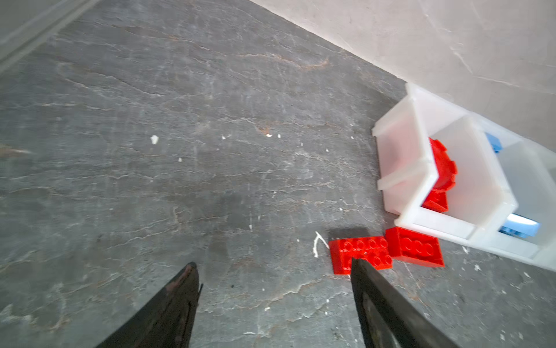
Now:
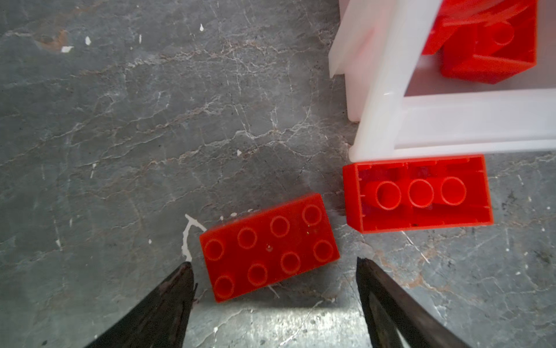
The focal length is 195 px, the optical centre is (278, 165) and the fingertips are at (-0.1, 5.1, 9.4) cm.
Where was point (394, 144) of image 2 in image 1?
[413, 222]
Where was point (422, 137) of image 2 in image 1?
[421, 221]
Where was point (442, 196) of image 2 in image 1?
[425, 250]
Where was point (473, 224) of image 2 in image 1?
[435, 266]
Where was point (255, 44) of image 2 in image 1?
[348, 165]
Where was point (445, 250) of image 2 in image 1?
[425, 284]
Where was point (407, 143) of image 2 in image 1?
[417, 222]
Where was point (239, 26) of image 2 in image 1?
[342, 156]
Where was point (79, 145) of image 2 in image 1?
[269, 180]
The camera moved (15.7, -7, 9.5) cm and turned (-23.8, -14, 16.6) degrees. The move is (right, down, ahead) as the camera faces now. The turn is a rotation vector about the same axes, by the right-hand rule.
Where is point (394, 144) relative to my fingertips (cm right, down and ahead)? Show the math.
Match in image 1: (413, 222)
Lens distortion: small
Corrected for the turn = (413, 222) rotated by (23.8, 14, -16.6) degrees = (503, 84)
Shift in x = 503 − 394 = 109 px
Pixels from centre = 503 − 278 = 225 px
Depth = (focal length × move right − pixels from centre × move ahead) ÷ shift = (195 × 15.7 − 225 × 9.5) ÷ 109 = (3061.5 − 2137.5) ÷ 109 = 924 ÷ 109 = 8.5 cm
Right of the camera = (x − centre x) × depth ÷ focal length = (394 − 278) × 8.5 ÷ 195 = 5.1 cm
Down from the camera = (y − centre y) × depth ÷ focal length = (144 − 165) × 8.5 ÷ 195 = -0.9 cm
Offset = (right, down, depth) − fingertips = (5.1, -0.9, 8.5) − (-0.1, 5.1, 9.4) = (5.2, -6.0, -0.9) cm
Would the fingertips close on that exact spot? no
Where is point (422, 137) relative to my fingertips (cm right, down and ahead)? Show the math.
Match in image 1: (421, 221)
Lens distortion: small
Corrected for the turn = (421, 221) rotated by (23.8, 14, -16.6) degrees = (516, 79)
Shift in x = 516 − 422 = 94 px
Pixels from centre = 516 − 278 = 238 px
Depth = (focal length × move right − pixels from centre × move ahead) ÷ shift = (195 × 15.7 − 238 × 9.5) ÷ 94 = (3061.5 − 2261) ÷ 94 = 800.5 ÷ 94 = 8.5 cm
Right of the camera = (x − centre x) × depth ÷ focal length = (422 − 278) × 8.5 ÷ 195 = 6.3 cm
Down from the camera = (y − centre y) × depth ÷ focal length = (137 − 165) × 8.5 ÷ 195 = -1.2 cm
Offset = (right, down, depth) − fingertips = (6.3, -1.2, 8.5) − (-0.1, 5.1, 9.4) = (6.4, -6.3, -0.9) cm
Would the fingertips close on that exact spot? no
